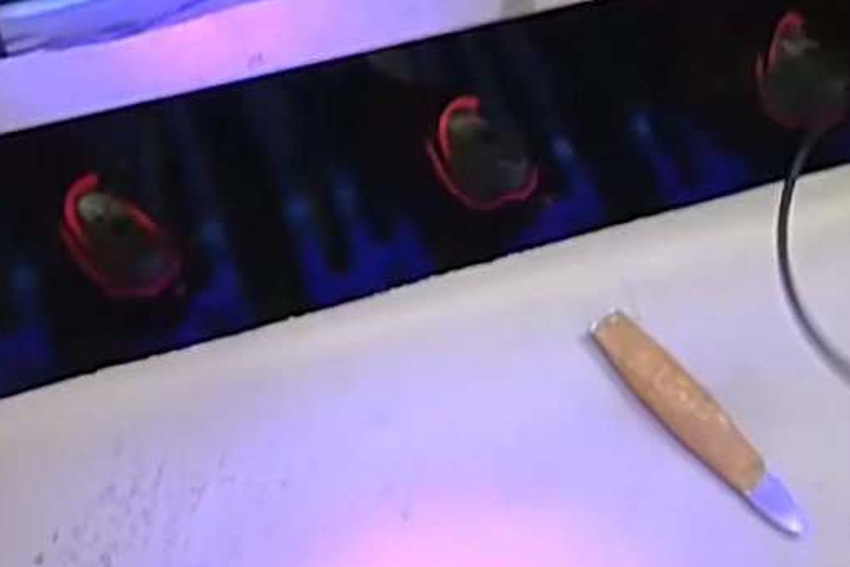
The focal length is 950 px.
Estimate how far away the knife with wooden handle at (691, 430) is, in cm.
56.4
